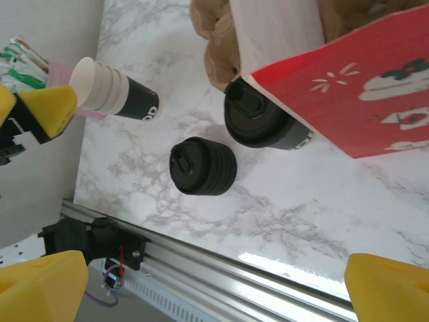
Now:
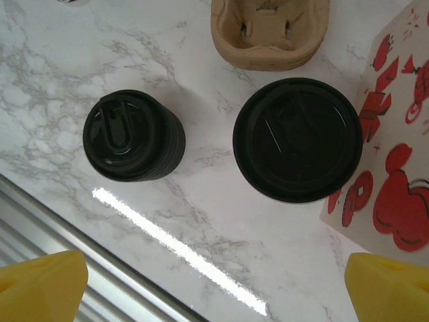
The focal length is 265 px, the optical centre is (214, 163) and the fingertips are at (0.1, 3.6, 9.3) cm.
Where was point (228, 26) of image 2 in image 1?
[220, 75]
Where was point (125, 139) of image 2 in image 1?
[188, 165]
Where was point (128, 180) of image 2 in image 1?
[199, 189]
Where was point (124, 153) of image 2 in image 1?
[190, 174]
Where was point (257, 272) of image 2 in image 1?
[322, 225]
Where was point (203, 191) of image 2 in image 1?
[258, 182]
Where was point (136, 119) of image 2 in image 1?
[190, 151]
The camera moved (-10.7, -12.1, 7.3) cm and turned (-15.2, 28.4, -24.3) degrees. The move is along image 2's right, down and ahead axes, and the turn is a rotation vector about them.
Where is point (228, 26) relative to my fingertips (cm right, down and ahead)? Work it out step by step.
Same point in image 1: (220, 75)
Lens distortion: small
With the camera's turn undone = (220, 75) rotated by (15.2, -28.4, 24.3) degrees = (138, -42)
Disparity in x = 138 - 228 = -90 px
Pixels from centre = 138 - 214 = -76 px
Depth = (focal length * move right - pixels from centre * move ahead) / disparity = (265 * (-10.7) - (-76) * 7.3) / (-90) = (-2835.5 - (-554.8)) / (-90) = -2280.7 / (-90) = 25.3 cm
Right of the camera = (x - centre x) * depth / focal length = (228 - 214) * 25.3 / 265 = 1.3 cm
Down from the camera = (y - centre y) * depth / focal length = (26 - 163) * 25.3 / 265 = -13.1 cm
From the fingertips = (right, down, depth) - fingertips = (1.3, -13.1, 25.3) - (0.1, 3.6, 9.3) = (1.2, -16.7, 16.0) cm
Would the fingertips close on that exact spot? no
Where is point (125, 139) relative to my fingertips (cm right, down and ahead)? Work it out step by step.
Same point in image 1: (188, 165)
Lens distortion: small
With the camera's turn undone = (188, 165) rotated by (15.2, -28.4, 24.3) degrees = (54, 40)
Disparity in y = 40 - 139 = -99 px
Pixels from centre = 40 - 163 = -123 px
Depth = (focal length * move down - pixels from centre * move ahead) / disparity = (265 * (-12.1) - (-123) * 7.3) / (-99) = (-3206.5 - (-897.9)) / (-99) = -2308.6 / (-99) = 23.3 cm
Right of the camera = (x - centre x) * depth / focal length = (125 - 214) * 23.3 / 265 = -7.8 cm
Down from the camera = (y - centre y) * depth / focal length = (139 - 163) * 23.3 / 265 = -2.1 cm
From the fingertips = (right, down, depth) - fingertips = (-7.8, -2.1, 23.3) - (0.1, 3.6, 9.3) = (-7.9, -5.7, 14.0) cm
Would the fingertips close on that exact spot? no
